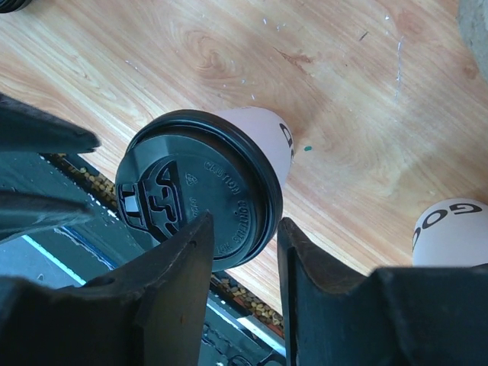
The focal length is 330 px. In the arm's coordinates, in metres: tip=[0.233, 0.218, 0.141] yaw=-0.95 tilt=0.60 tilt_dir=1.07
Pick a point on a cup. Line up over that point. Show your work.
Cup: at (207, 160)
Going straight down, the gripper lands at: (247, 216)
Error right in the picture ~ -0.018 m
Error up in the picture ~ 0.026 m
Picture right, in the arm's axes = (cos(yaw), sin(yaw)) = (cos(-0.95), sin(-0.95)) = (0.582, -0.813)
Picture up, in the arm's axes = (-sin(yaw), cos(yaw)) = (0.813, 0.582)
Move = error right * picture right + error up * picture up = -0.018 * (0.582, -0.813) + 0.026 * (0.813, 0.582) = (0.011, 0.030) m
Target = tip + move = (0.233, 0.218) + (0.011, 0.030) = (0.244, 0.248) m
Distance to move = sqrt(0.011**2 + 0.030**2) = 0.032 m
Already lined up (within 0.02 m)? 0.032 >= 0.02, so no
